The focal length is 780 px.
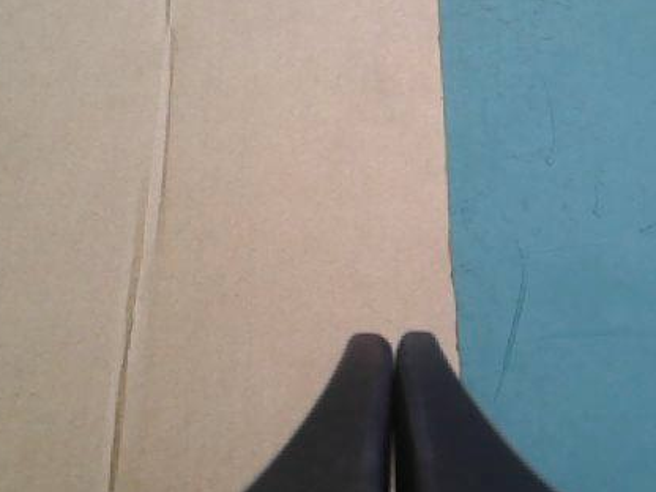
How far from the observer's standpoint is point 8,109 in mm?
281

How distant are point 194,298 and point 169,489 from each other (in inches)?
2.21

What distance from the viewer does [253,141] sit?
0.888 ft

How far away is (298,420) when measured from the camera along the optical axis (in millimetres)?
239

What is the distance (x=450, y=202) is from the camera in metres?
0.259

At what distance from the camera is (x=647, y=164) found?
0.258 metres

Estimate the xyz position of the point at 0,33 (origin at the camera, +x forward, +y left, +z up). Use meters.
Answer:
(0.292, 0.120, 0.078)

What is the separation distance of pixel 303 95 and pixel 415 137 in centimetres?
4.3

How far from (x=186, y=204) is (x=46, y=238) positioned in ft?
0.151

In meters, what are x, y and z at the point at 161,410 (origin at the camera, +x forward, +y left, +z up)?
(0.243, 0.049, -0.049)

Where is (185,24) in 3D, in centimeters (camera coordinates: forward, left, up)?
(28.9, 5.3, 8.2)

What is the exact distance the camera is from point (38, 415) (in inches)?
9.65

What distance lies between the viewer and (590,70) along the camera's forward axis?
0.890 ft

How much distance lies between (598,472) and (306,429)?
165 mm

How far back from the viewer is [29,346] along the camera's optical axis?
0.828 ft

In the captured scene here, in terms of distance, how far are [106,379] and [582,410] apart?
0.144 metres

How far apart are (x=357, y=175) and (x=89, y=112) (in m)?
0.098

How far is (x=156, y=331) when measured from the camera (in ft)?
0.824
